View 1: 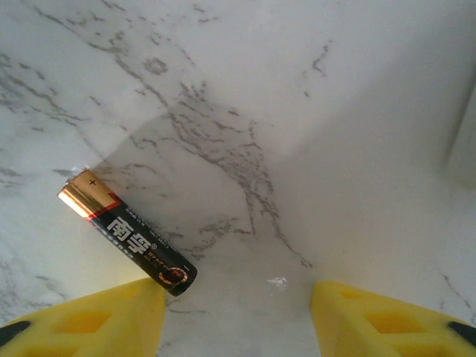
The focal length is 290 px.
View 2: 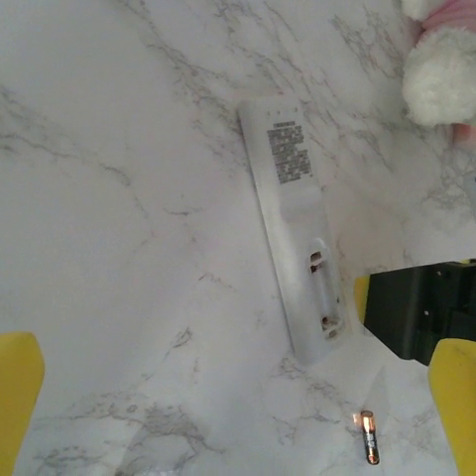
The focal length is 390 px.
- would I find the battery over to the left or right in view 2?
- Right
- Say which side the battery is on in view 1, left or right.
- Left
